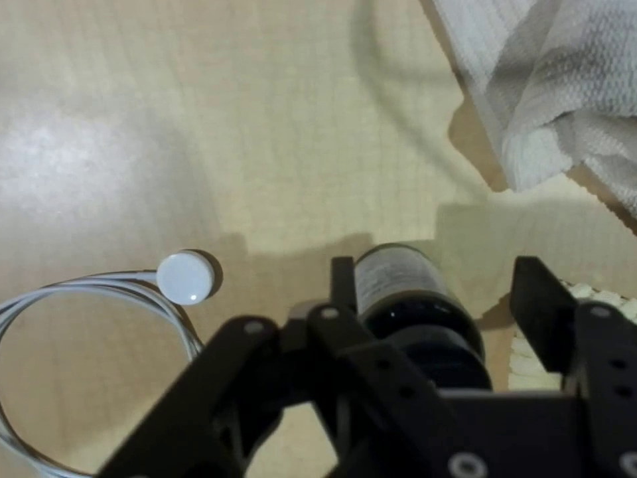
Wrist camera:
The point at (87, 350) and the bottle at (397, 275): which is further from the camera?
I think the point at (87, 350).
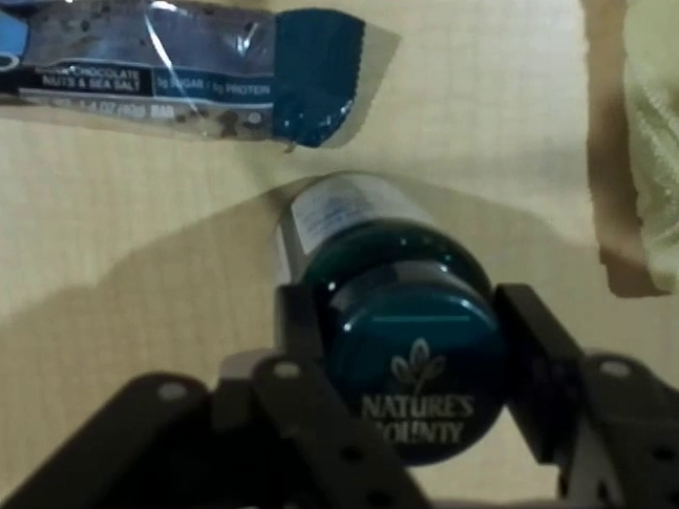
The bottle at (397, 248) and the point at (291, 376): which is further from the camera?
I think the bottle at (397, 248).
